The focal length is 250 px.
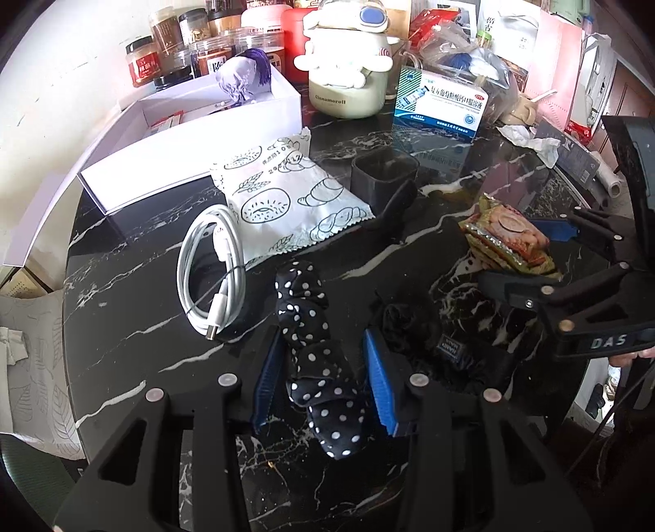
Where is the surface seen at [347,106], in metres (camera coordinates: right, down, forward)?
(0.027, -0.182, 0.250)

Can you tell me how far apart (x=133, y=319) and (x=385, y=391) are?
0.525ft

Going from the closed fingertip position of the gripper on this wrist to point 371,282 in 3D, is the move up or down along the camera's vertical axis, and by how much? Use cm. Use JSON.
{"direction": "up", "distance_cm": 2.3}

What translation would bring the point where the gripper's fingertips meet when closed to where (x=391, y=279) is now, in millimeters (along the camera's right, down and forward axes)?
(42, -25, 22)

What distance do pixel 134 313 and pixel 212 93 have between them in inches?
14.14

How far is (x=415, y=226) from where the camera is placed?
0.585 ft

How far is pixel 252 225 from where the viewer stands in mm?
134

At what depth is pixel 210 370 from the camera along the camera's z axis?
0.119 metres

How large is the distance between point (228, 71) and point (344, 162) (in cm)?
24.7

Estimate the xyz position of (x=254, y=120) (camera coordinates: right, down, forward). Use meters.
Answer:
(-0.060, -0.122, 0.185)

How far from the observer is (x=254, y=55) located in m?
0.279

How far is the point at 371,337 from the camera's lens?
0.107m

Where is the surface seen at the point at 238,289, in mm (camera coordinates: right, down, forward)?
(-43, 13, 121)

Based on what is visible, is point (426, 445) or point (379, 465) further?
point (379, 465)

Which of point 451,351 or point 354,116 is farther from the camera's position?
point 354,116

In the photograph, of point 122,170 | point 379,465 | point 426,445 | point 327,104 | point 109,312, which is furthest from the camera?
point 327,104

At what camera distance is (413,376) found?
0.075 m

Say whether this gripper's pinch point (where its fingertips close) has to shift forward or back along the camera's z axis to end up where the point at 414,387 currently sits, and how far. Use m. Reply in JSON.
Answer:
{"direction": "back", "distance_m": 0.060}

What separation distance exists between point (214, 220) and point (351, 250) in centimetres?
8.8

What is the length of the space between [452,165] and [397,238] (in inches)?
5.38

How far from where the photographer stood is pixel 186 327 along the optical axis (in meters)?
0.132

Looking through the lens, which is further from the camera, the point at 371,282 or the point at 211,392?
the point at 371,282

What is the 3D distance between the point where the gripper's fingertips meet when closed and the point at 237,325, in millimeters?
49

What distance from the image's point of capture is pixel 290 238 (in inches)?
5.63

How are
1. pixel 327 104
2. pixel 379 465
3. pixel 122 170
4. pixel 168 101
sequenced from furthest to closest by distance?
pixel 168 101 > pixel 327 104 > pixel 122 170 > pixel 379 465

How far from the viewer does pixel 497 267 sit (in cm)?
12.8

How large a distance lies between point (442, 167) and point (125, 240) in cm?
31.2
